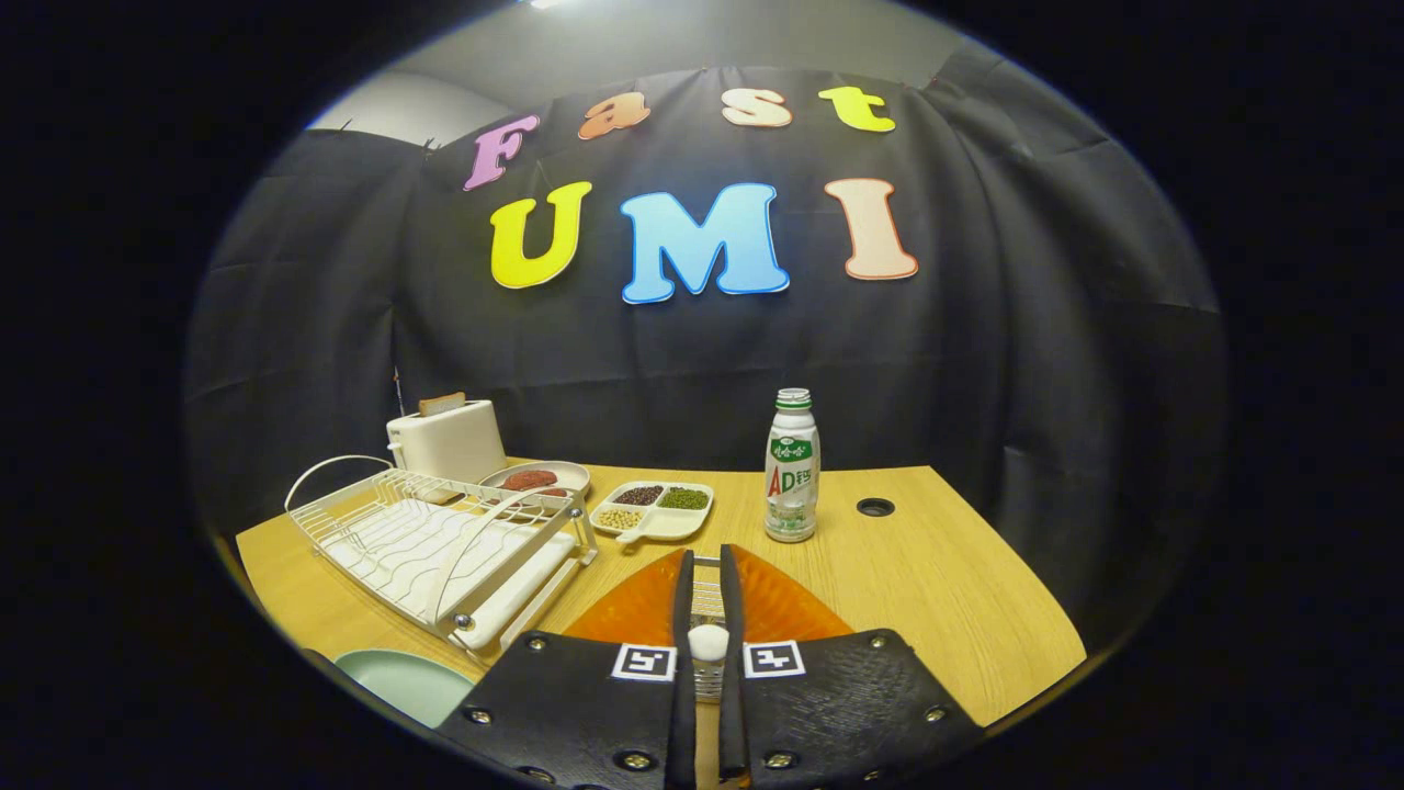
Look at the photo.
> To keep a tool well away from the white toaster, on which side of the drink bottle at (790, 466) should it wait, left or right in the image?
right
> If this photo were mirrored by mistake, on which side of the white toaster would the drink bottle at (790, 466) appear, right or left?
left
